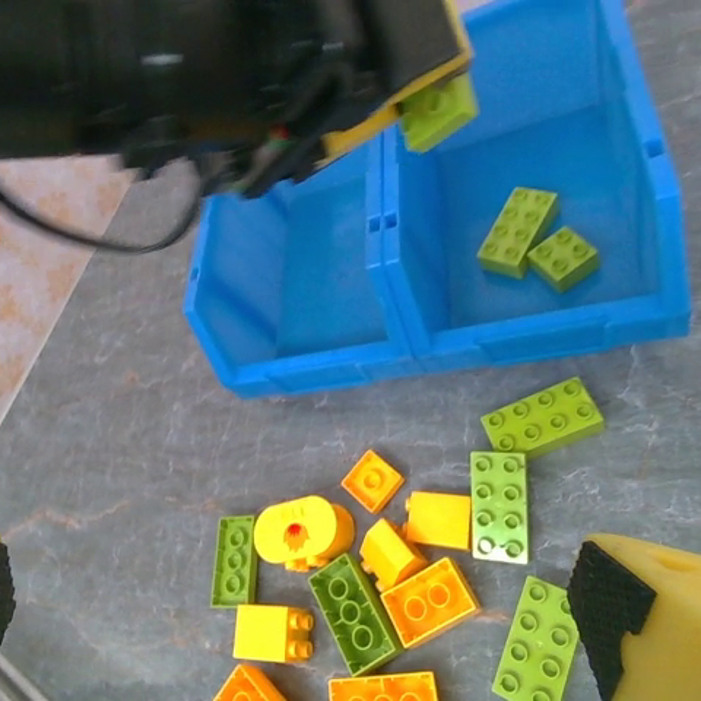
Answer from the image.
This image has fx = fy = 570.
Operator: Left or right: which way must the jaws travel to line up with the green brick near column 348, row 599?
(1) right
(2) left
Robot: (1) right
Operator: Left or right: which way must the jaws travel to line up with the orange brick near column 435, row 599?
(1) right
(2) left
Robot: (1) right
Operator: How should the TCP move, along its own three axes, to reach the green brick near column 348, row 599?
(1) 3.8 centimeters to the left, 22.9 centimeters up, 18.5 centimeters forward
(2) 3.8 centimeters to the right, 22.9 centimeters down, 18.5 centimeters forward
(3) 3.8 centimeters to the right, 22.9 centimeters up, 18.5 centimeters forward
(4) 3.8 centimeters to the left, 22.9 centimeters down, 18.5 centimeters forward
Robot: (2) 3.8 centimeters to the right, 22.9 centimeters down, 18.5 centimeters forward
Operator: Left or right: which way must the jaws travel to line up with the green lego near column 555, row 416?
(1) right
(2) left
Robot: (1) right
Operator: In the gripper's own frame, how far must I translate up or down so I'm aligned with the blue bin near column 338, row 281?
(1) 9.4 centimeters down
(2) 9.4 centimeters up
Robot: (1) 9.4 centimeters down
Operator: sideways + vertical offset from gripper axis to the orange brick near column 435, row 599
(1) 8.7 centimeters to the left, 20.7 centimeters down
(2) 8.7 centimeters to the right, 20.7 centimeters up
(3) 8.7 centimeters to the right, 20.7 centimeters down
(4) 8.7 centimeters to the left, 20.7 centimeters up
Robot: (3) 8.7 centimeters to the right, 20.7 centimeters down
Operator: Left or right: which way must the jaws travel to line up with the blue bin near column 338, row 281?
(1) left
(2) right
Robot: (2) right
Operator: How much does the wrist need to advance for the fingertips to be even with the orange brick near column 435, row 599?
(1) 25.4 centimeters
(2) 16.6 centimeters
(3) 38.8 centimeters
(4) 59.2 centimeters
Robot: (2) 16.6 centimeters
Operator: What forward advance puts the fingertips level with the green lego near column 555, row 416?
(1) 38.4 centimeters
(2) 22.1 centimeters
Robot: (2) 22.1 centimeters
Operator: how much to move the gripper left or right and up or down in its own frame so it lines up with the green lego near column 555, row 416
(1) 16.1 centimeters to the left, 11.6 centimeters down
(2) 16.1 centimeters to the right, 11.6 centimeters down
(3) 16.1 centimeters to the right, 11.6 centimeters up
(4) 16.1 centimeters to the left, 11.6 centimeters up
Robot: (2) 16.1 centimeters to the right, 11.6 centimeters down
